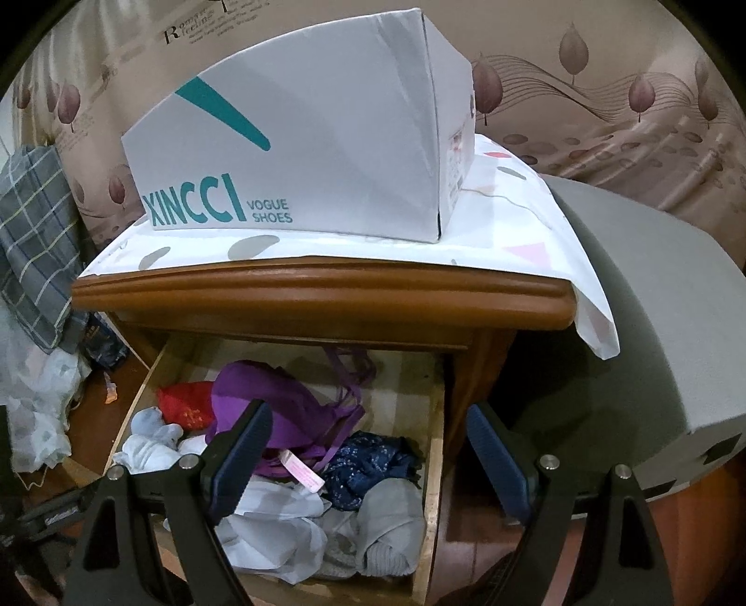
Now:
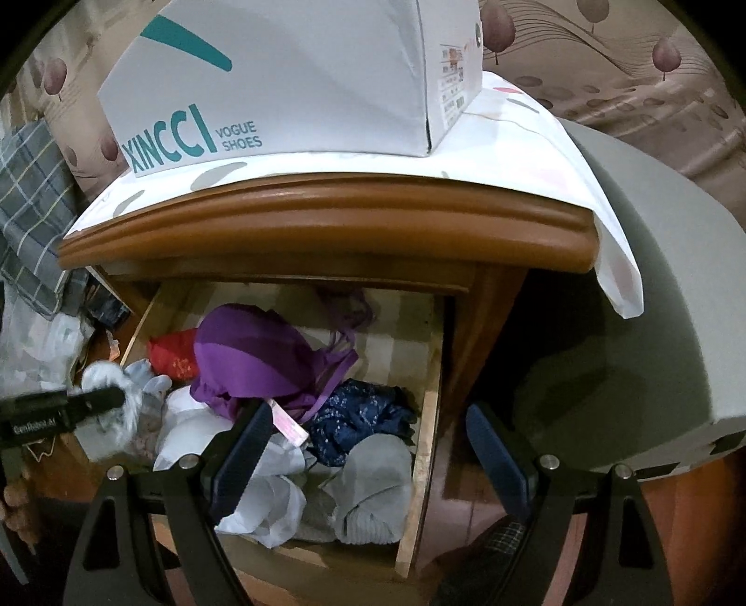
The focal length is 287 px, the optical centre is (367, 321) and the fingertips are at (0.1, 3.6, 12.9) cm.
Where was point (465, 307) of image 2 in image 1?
[462, 363]
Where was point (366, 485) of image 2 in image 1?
[381, 523]
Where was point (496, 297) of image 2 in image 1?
[490, 352]
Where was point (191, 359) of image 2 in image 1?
[203, 410]
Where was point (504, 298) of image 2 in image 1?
[497, 352]
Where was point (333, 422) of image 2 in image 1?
[346, 470]
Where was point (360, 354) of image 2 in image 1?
[366, 408]
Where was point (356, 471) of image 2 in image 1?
[371, 512]
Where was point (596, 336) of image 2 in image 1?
[580, 378]
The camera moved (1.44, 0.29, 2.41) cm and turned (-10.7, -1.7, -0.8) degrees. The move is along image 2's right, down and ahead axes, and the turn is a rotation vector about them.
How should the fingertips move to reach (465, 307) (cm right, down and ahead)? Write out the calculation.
In image 1: (462, 363)
Lens distortion: small
With the camera's turn undone = (462, 363) rotated by (10.7, 1.7, 0.8) degrees = (470, 311)
Parallax in x = 470 - 465 = 5 px, too small to triangulate
Depth ≈ 18.8 cm
Right of the camera ≈ 6.6 cm
Down from the camera ≈ -0.9 cm
Offset = (right, down, depth) - fingertips = (6.6, -0.9, 18.8) - (0.1, 3.6, 12.9) = (6.5, -4.5, 5.9) cm
If I closed now, would that point be between the fingertips? no
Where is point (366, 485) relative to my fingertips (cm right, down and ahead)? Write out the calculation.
In image 1: (381, 523)
Lens distortion: too large to triangulate
Depth ≈ 15.8 cm
Right of the camera ≈ -0.1 cm
Down from the camera ≈ 10.2 cm
Offset = (right, down, depth) - fingertips = (-0.1, 10.2, 15.8) - (0.1, 3.6, 12.9) = (-0.2, 6.6, 2.9) cm
If I closed now, would that point be between the fingertips? no
